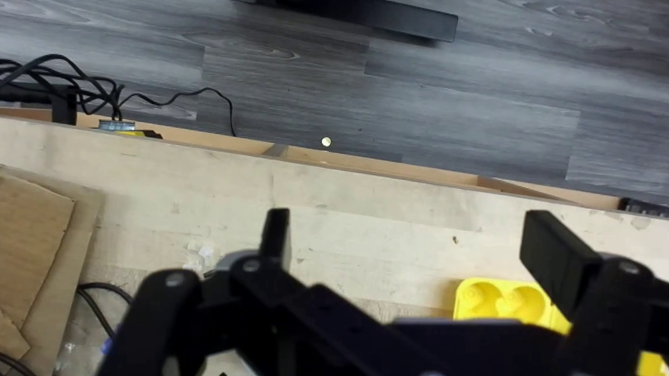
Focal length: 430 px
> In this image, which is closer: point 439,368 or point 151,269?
point 439,368
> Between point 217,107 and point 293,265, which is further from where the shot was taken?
point 217,107
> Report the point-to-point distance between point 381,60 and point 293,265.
1.061 m
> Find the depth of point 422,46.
1.389 m
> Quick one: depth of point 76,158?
0.434 m
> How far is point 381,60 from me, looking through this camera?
1.386 m
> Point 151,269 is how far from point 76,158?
0.137 m
